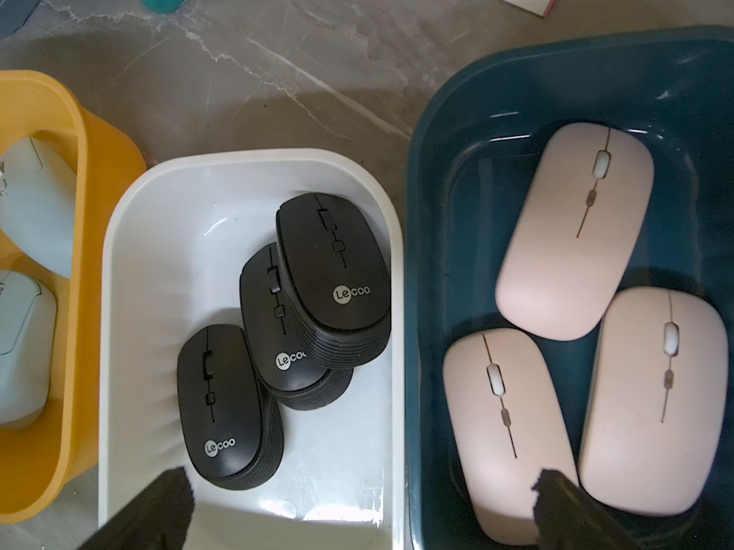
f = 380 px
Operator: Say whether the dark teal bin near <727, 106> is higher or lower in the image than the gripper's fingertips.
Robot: Higher
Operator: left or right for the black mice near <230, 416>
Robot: Left
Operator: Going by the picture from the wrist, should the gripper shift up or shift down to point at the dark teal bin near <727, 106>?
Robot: Up
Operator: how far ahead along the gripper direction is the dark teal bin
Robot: 0.125 m
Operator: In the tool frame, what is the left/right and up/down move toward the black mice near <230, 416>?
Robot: Left: 0.071 m, down: 0.086 m
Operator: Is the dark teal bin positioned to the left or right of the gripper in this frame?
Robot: Right
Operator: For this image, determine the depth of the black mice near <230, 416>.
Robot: 0.228 m
